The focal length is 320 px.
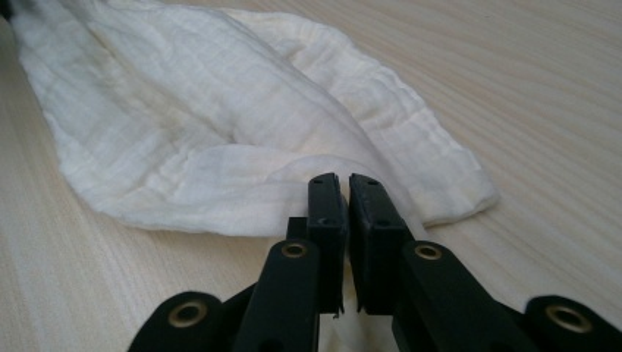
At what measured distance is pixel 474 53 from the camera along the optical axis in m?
0.185

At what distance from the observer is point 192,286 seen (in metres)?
0.127

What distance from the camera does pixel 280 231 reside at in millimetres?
102

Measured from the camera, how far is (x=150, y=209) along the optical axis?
0.122 m

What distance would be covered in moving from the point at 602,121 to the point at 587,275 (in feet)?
0.273

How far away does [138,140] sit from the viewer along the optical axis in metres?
0.153

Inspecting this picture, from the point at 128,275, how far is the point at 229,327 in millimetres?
95

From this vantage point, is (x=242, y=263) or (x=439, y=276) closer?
(x=439, y=276)

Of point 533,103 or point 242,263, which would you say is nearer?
point 242,263

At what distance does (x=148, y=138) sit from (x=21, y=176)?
7.0 centimetres

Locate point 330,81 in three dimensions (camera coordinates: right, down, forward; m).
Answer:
(0.011, -0.053, 0.178)

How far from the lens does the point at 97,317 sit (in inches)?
4.83

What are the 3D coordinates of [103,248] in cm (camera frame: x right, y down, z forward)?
(-9.0, 3.2, 13.7)

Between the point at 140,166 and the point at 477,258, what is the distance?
147 millimetres

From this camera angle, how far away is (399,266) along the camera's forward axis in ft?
0.228

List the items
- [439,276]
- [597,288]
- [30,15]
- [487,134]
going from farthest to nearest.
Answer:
1. [30,15]
2. [487,134]
3. [597,288]
4. [439,276]

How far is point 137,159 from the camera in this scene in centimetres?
14.4

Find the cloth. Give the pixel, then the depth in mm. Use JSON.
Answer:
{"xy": [182, 125], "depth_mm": 163}
